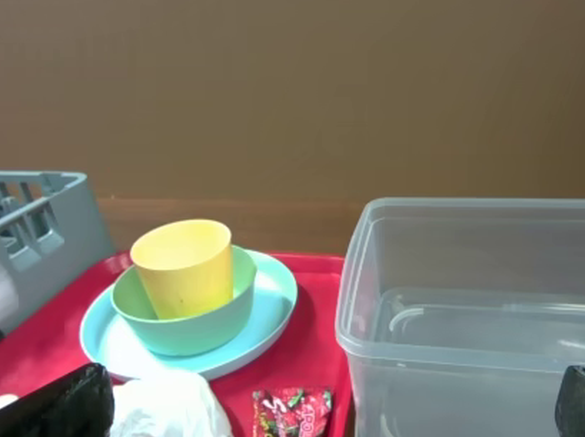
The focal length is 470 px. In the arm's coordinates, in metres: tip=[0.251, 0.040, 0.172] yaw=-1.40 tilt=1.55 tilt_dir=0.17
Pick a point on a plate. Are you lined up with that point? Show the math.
Plate: pixel (115, 349)
Spot straight below the gripper: below the picture
Offset right in the picture ≈ -0.191 m
Offset up in the picture ≈ 0.223 m
Picture right, in the arm's axes = (cos(yaw), sin(yaw)) = (cos(-1.40), sin(-1.40)) = (0.170, -0.985)
Picture up, in the arm's axes = (-sin(yaw), cos(yaw)) = (0.985, 0.170)
Move = offset right × picture right + offset up × picture up = -0.191 × (0.170, -0.985) + 0.223 × (0.985, 0.170) = (0.187, 0.226) m
Goal = tip + move = (0.251, 0.040) + (0.187, 0.226) = (0.438, 0.266) m
Distance to move = √(0.187² + 0.226²) = 0.293 m
Lined up (within 0.02 m)? 0.293 ≥ 0.02, so no
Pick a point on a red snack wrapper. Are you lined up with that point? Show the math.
Red snack wrapper: pixel (292, 410)
Spot straight below the gripper: below the picture
Offset right in the picture ≈ -0.038 m
Offset up in the picture ≈ 0.151 m
Picture right, in the arm's axes = (cos(yaw), sin(yaw)) = (cos(-1.40), sin(-1.40)) = (0.170, -0.985)
Picture up, in the arm's axes = (-sin(yaw), cos(yaw)) = (0.985, 0.170)
Move = offset right × picture right + offset up × picture up = -0.038 × (0.170, -0.985) + 0.151 × (0.985, 0.170) = (0.142, 0.063) m
Goal = tip + move = (0.251, 0.040) + (0.142, 0.063) = (0.393, 0.103) m
Distance to move = √(0.142² + 0.063²) = 0.155 m
Lined up (within 0.02 m)? 0.155 ≥ 0.02, so no
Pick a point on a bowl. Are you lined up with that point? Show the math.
Bowl: pixel (190, 334)
Spot straight below the gripper: below the picture
Offset right in the picture ≈ -0.115 m
Offset up in the picture ≈ 0.198 m
Picture right, in the arm's axes = (cos(yaw), sin(yaw)) = (cos(-1.40), sin(-1.40)) = (0.170, -0.985)
Picture up, in the arm's axes = (-sin(yaw), cos(yaw)) = (0.985, 0.170)
Move = offset right × picture right + offset up × picture up = -0.115 × (0.170, -0.985) + 0.198 × (0.985, 0.170) = (0.175, 0.147) m
Goal = tip + move = (0.251, 0.040) + (0.175, 0.147) = (0.426, 0.187) m
Distance to move = √(0.175² + 0.147²) = 0.229 m
Lined up (within 0.02 m)? 0.229 ≥ 0.02, so no
